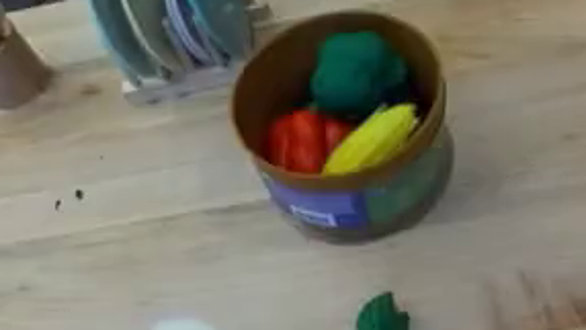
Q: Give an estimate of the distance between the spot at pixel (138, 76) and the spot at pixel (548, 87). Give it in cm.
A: 32.3 centimeters.
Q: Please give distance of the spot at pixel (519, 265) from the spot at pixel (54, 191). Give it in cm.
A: 37.5 centimeters.
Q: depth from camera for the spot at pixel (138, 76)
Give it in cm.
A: 62.1 centimeters.
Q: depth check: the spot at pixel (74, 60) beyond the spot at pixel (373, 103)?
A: Yes.
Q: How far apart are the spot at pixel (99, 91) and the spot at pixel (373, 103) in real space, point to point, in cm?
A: 29.0 centimeters.
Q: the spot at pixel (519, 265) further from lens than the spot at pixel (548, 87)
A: No.
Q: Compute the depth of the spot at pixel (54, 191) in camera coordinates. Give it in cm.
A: 62.6 centimeters.
